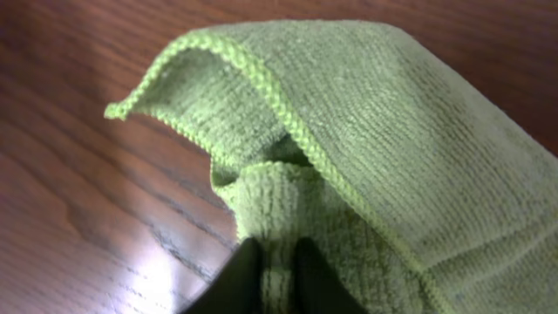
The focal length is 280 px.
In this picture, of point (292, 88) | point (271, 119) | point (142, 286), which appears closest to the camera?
point (292, 88)

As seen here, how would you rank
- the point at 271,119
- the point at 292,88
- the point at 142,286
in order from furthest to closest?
the point at 142,286 → the point at 271,119 → the point at 292,88

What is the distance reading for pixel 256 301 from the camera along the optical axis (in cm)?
7.4

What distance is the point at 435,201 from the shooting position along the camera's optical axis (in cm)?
9.3

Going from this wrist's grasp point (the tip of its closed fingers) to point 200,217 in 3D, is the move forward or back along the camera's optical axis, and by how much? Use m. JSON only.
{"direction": "forward", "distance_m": 0.037}

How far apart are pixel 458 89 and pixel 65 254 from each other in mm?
186

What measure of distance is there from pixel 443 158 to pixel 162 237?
121 mm

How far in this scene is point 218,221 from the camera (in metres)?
0.13

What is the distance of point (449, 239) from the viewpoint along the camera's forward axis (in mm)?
96

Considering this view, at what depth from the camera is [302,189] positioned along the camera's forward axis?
3.44 inches

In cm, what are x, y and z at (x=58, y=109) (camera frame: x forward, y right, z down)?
(14.6, -11.4, -2.4)

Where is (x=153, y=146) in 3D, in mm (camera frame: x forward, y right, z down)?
(138, -60, -4)

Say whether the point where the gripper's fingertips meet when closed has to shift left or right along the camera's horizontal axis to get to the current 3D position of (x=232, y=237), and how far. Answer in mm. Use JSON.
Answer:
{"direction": "left", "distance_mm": 20}

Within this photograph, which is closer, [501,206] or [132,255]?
[501,206]

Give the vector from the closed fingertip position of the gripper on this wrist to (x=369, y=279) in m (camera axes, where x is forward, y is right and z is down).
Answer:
(0.000, 0.031, 0.007)

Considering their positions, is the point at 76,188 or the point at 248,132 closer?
the point at 248,132

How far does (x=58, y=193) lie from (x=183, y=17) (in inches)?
4.29

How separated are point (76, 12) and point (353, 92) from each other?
0.521 ft

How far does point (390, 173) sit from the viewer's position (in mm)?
90

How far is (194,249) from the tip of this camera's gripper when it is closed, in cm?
5.2

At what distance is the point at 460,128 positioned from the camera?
0.309 ft

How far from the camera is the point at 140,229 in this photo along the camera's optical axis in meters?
0.13

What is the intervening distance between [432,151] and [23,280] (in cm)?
19.1

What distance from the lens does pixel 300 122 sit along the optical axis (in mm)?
78

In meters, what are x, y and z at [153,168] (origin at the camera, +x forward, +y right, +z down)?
(0.137, -0.060, 0.006)

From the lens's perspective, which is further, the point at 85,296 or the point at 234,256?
the point at 85,296

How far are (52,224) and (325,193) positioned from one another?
0.14 m
